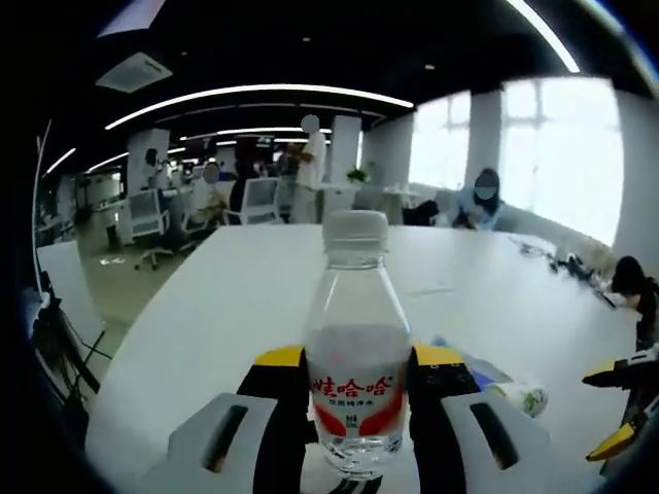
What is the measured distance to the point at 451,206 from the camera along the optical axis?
1.849 meters

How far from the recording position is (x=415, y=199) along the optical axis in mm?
3093

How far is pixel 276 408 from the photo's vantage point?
0.190 ft

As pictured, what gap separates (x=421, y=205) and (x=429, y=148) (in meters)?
1.770

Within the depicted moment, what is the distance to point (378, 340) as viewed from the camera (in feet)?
0.283

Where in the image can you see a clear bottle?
(355, 350)

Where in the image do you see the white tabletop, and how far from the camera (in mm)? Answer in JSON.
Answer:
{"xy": [206, 309], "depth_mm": 346}

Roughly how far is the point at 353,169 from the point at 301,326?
3.645 metres

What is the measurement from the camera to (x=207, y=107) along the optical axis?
3239 mm

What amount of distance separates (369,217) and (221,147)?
4.949m

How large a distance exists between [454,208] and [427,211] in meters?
0.701

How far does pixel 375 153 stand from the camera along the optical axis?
18.307ft

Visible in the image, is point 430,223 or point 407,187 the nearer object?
point 430,223

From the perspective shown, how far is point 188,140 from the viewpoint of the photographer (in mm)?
2246

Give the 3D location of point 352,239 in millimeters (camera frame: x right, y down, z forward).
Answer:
(0, -6, 90)

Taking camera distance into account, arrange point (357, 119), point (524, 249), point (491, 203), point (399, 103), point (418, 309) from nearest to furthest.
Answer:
point (418, 309) → point (524, 249) → point (491, 203) → point (399, 103) → point (357, 119)

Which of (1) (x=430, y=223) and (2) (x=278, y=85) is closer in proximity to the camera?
(1) (x=430, y=223)

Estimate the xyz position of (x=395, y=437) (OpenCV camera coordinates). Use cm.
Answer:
(2.3, 9.8, 8.3)

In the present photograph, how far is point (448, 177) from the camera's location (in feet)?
10.546
